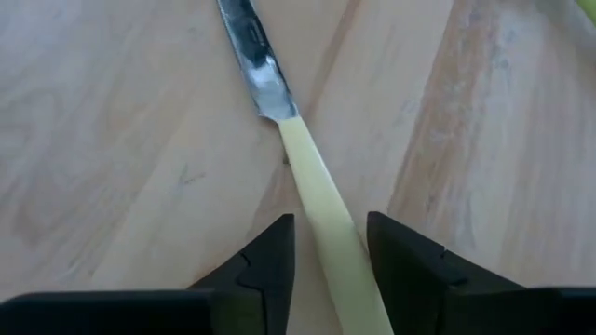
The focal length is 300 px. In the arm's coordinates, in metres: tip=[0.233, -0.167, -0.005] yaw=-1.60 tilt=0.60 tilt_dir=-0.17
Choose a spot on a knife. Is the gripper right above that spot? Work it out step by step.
Knife: at (312, 186)
Spot straight below the gripper: (325, 224)
Gap right in the image: about -0.004 m
Gap up in the image: about 0.015 m
Image right, in the arm's axes = (cos(yaw), sin(yaw)) = (cos(-1.60), sin(-1.60)) = (-0.029, -1.000)
Image up, in the arm's axes = (-sin(yaw), cos(yaw)) = (1.000, -0.029)
Move = gap right * image right + gap up * image up = -0.004 * (-0.029, -1.000) + 0.015 * (1.000, -0.029) = (0.015, 0.004) m
New position = tip + move = (0.233, -0.167) + (0.015, 0.004) = (0.248, -0.163) m
Length of the move = sqrt(0.015^2 + 0.004^2) = 0.016 m
Lined up (within 0.02 m)? 0.016 < 0.02, so yes
